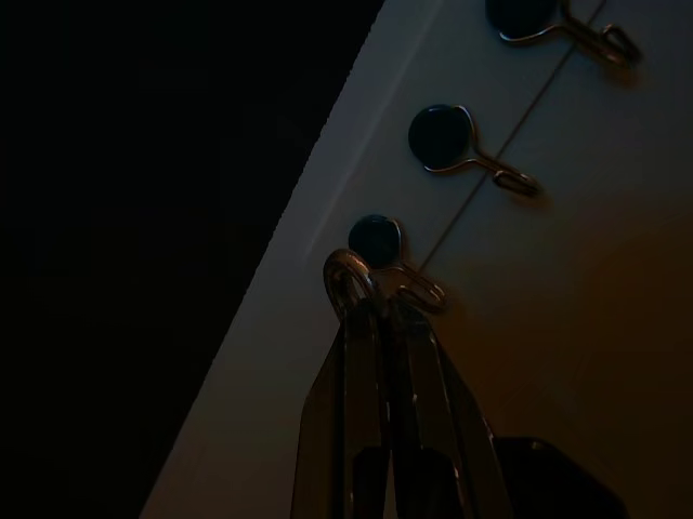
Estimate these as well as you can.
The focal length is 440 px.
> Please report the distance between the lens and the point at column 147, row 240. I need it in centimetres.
21.0 centimetres
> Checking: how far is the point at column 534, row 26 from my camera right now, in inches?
5.0 inches
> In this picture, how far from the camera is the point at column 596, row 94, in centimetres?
12.5 centimetres
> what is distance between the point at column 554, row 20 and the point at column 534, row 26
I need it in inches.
0.2 inches
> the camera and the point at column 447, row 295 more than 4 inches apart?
yes
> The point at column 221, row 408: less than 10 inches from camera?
yes
